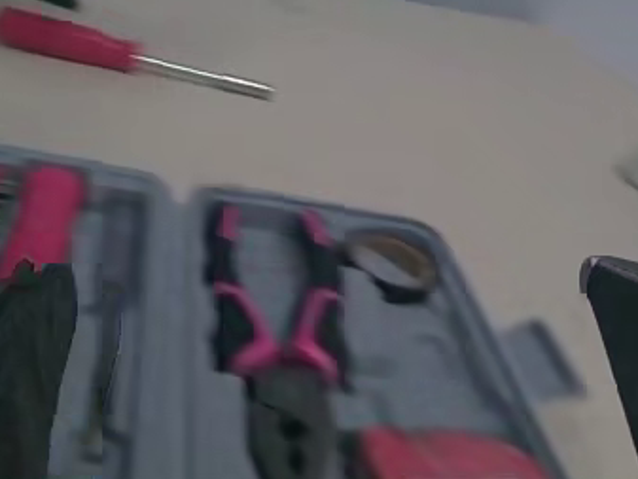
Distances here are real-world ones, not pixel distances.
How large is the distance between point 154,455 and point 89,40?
1.021 ft

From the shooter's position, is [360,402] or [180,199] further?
[180,199]

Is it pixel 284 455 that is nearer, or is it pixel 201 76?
pixel 284 455

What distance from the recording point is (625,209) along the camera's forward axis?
52.5cm

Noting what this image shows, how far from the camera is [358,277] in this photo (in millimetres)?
322

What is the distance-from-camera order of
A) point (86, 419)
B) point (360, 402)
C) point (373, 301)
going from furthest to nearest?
1. point (373, 301)
2. point (360, 402)
3. point (86, 419)

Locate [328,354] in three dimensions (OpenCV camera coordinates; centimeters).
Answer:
(0.3, 4.0, 26.3)

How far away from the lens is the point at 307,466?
223 mm

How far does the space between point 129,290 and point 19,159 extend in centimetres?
8.6

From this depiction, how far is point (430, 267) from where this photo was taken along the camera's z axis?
34.2 cm

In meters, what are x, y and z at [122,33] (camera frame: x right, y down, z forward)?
(-0.134, -0.141, 0.502)

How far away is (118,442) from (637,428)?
158 mm

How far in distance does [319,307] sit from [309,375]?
0.035 meters

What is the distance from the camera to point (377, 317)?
30.7cm

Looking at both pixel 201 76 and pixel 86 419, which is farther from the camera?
pixel 201 76

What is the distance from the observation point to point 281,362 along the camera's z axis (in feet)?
0.837

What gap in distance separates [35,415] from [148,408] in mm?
142

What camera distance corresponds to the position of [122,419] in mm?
219

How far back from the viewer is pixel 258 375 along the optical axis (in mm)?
248

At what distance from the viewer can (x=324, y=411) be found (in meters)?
0.242

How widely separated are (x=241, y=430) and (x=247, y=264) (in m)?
0.091

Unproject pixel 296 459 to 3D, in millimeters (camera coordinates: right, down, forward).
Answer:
(-7, 65, 227)

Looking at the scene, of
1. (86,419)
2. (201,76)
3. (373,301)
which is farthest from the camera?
(201,76)
